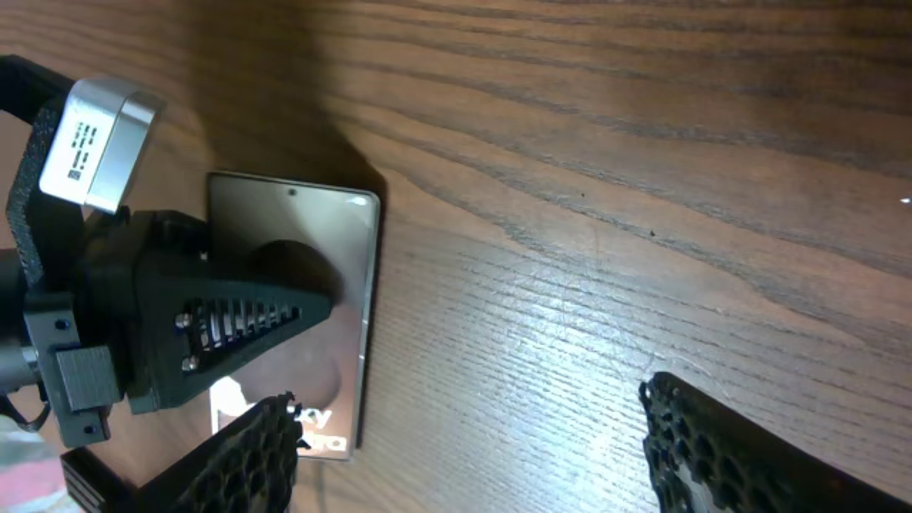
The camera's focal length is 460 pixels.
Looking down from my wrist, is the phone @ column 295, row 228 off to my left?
yes
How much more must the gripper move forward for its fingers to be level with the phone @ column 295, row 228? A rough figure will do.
13 centimetres
